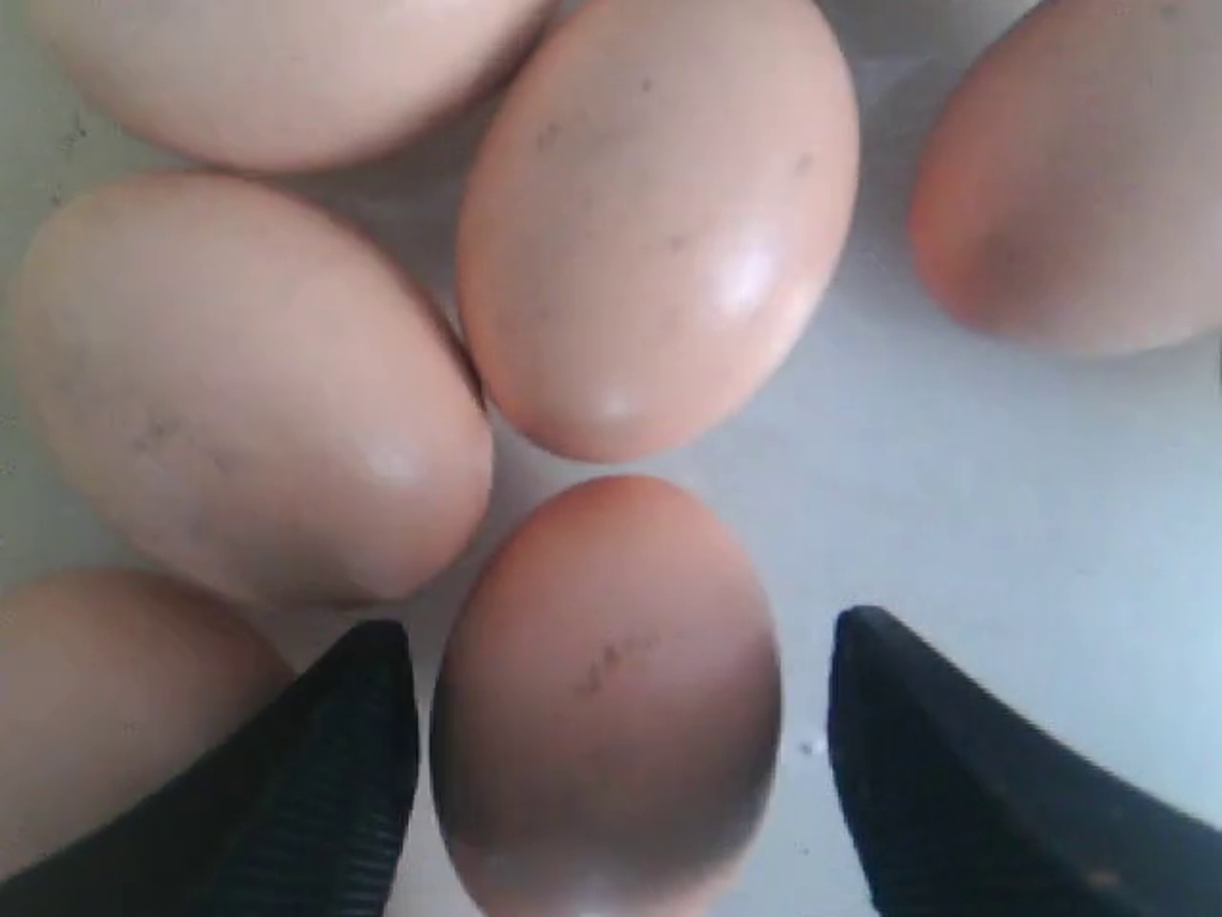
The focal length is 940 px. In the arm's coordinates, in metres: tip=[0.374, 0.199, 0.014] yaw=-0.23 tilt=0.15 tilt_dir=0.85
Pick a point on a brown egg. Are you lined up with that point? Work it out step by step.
Brown egg: at (608, 711)
Going straight down, the gripper lands at: (620, 685)
Offset right in the image ≈ -0.004 m
Offset up in the image ≈ 0.008 m (as if seen from straight overhead; perspective puts the point's pixel below the landing spot)
Image right, in the arm's axes = (cos(yaw), sin(yaw)) = (cos(-0.23), sin(-0.23)) = (0.974, -0.228)
Image up, in the arm's axes = (-sin(yaw), cos(yaw)) = (0.228, 0.974)
Move = offset right · image right + offset up · image up = -0.004 · (0.974, -0.228) + 0.008 · (0.228, 0.974) = (-0.002, 0.009) m
Target = tip + move = (0.374, 0.199) + (-0.002, 0.009) = (0.372, 0.208) m
Length of the move = √((-0.002)² + 0.009²) = 0.009 m
Lined up (within 0.02 m)? 0.009 < 0.02, so yes
